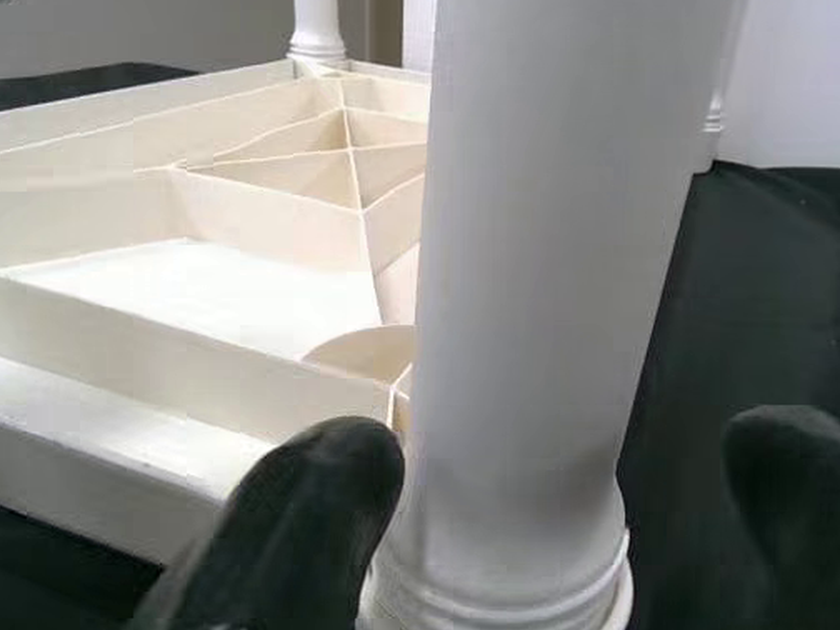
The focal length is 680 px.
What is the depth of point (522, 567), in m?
0.11
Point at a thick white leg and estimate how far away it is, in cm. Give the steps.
Pixel: (315, 40)
Edges: (295, 22), (339, 22)
Apparent span = 339 - 295 = 44 px
Real span ≈ 3.4 cm
Depth = focal length × real span / apparent span = 680 × 3.4 / 44 = 52.5 cm
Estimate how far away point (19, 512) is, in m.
0.17
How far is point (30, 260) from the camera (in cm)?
27.6
